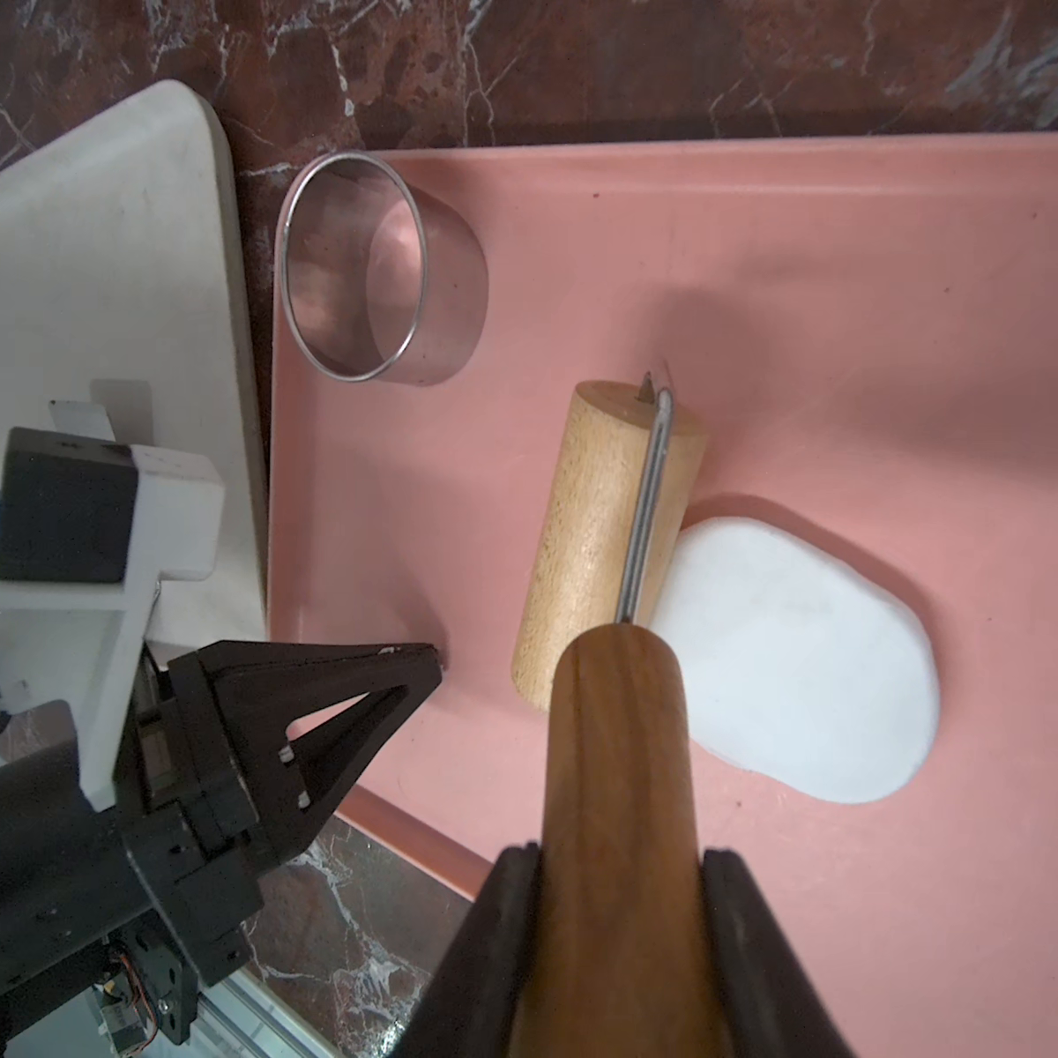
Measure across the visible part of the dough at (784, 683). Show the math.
Physical size ≈ 7.3 cm
Edge pixels: (744, 767), (843, 563)
Size in the image = √((843 − 744)² + (767 − 563)²) = 227 px
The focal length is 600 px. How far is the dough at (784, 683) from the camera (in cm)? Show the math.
Depth = focal length × physical size / size in the image = 600 × 7.3 / 227 = 19.3 cm
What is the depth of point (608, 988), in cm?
6.3
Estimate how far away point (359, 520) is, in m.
0.267
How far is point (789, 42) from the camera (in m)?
0.171
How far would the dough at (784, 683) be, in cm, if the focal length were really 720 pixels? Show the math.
Depth = focal length × physical size / size in the image = 720 × 7.3 / 227 = 23.2 cm
